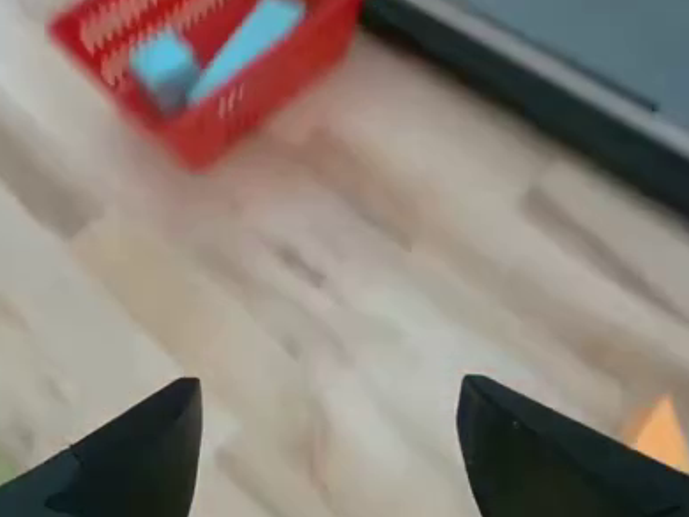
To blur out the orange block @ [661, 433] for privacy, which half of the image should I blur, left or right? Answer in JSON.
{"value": "right"}

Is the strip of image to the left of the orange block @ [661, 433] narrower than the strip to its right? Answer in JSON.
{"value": "no"}

